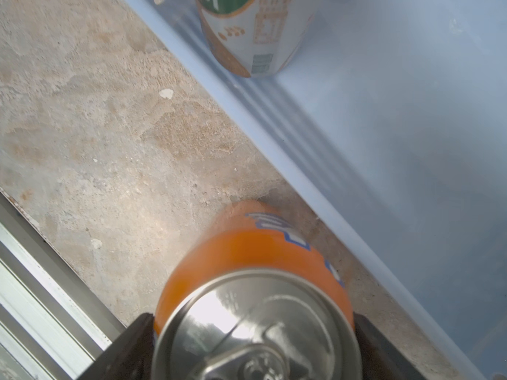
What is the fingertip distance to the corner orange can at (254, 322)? 3.3 centimeters
